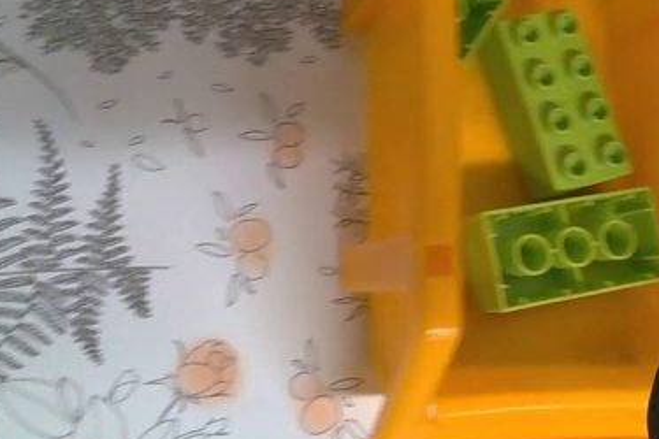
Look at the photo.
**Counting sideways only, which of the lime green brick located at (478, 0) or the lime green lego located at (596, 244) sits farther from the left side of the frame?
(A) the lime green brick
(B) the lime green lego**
B

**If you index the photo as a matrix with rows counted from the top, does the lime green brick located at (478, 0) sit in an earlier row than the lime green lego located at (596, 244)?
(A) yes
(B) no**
A

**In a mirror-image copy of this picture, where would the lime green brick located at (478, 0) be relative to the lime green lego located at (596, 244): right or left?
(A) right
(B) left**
A

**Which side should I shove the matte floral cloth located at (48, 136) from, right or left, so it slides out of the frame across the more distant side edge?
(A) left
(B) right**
A

